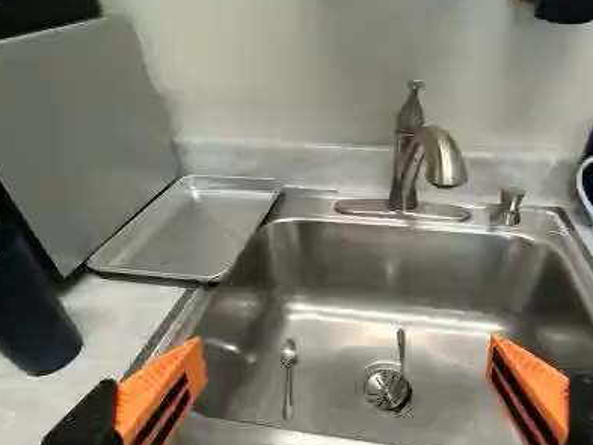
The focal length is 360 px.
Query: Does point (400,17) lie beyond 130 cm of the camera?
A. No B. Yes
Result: A
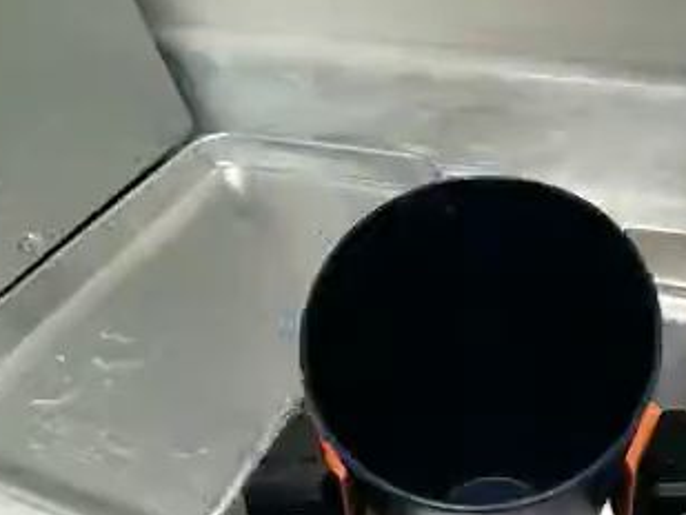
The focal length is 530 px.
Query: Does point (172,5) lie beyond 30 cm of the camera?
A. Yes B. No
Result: A
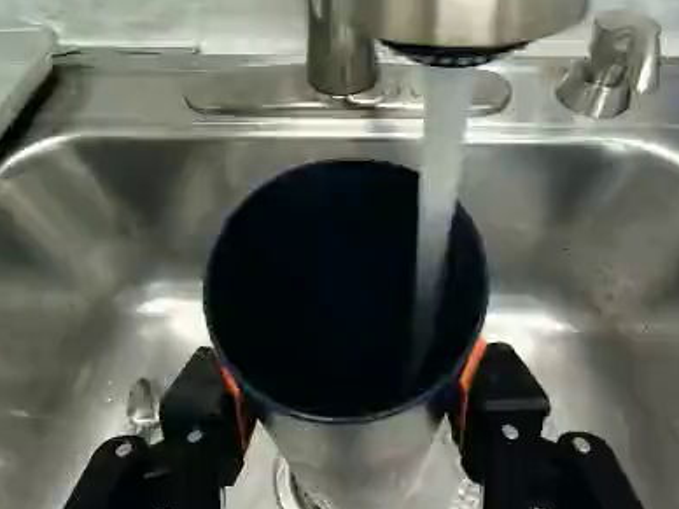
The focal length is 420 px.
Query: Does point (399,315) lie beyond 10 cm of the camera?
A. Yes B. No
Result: A
